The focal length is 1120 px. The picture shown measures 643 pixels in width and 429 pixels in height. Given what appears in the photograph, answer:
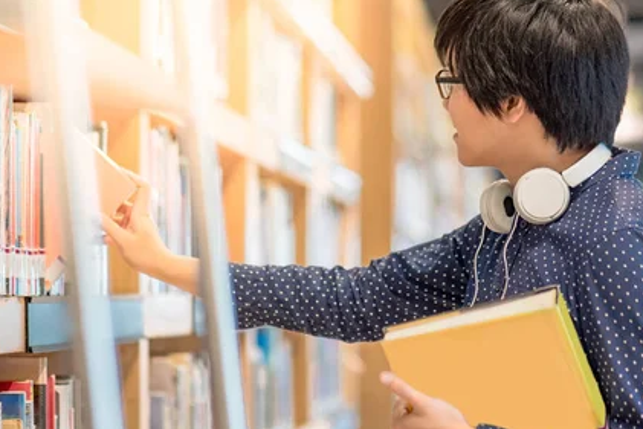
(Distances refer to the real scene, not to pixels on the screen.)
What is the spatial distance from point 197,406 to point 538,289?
3.66 ft

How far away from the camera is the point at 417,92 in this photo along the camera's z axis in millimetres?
5759

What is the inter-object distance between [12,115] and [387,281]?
0.62 meters

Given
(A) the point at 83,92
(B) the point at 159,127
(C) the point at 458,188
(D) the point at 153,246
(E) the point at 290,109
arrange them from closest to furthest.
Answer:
(A) the point at 83,92 < (D) the point at 153,246 < (B) the point at 159,127 < (E) the point at 290,109 < (C) the point at 458,188

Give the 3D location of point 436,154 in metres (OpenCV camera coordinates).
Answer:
(0.67, -0.35, 6.53)

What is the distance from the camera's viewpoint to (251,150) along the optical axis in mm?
2590

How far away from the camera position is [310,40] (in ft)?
11.0

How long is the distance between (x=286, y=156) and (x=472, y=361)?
5.43 ft

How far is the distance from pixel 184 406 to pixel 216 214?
1.10 metres

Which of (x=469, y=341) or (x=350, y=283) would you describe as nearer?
(x=469, y=341)

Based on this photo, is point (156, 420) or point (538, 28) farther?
point (156, 420)

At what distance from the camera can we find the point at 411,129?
531 centimetres

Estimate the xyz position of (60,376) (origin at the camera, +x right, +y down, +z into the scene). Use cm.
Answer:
(-37, 23, 162)

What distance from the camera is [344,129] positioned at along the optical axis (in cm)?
428

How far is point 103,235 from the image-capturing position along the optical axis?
1662 mm

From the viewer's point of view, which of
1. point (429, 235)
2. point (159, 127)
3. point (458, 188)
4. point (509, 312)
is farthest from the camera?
point (458, 188)

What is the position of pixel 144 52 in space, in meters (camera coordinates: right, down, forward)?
(-0.30, -0.27, 1.92)

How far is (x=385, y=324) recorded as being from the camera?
1.76 m

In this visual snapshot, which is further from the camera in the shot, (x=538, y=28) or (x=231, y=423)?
(x=538, y=28)

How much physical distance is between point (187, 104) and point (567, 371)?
1.76ft

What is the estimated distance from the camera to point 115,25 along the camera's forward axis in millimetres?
1904

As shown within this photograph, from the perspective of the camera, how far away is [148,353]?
2.23m

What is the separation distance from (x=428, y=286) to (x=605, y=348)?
439 millimetres
